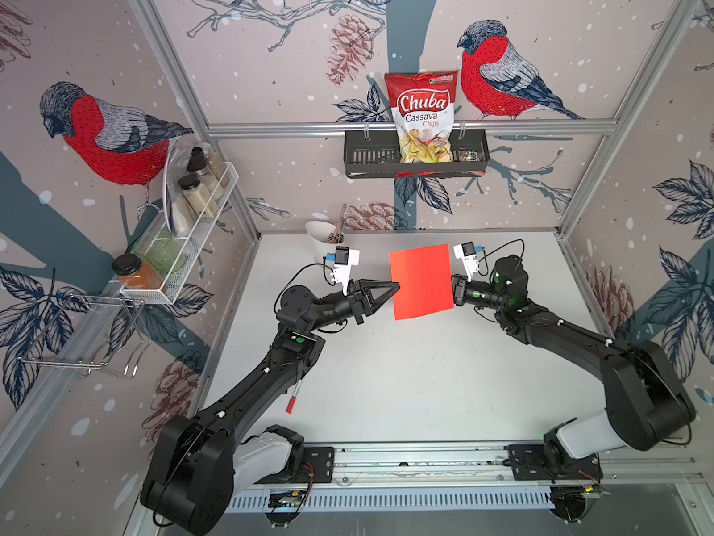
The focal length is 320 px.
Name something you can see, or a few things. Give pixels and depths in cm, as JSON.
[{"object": "wooden utensil in cup", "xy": [334, 237], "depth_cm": 110.9}]
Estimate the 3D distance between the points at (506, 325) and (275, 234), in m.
0.938
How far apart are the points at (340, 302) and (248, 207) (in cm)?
74.6
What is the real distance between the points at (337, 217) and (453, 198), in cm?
43.1
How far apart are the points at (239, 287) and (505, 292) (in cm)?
90.4
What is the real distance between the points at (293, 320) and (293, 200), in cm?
73.8
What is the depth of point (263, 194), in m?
1.149
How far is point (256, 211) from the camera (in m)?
1.211
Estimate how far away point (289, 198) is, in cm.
118.5
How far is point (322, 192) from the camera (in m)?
1.168
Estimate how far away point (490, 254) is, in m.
0.746
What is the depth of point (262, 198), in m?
1.171
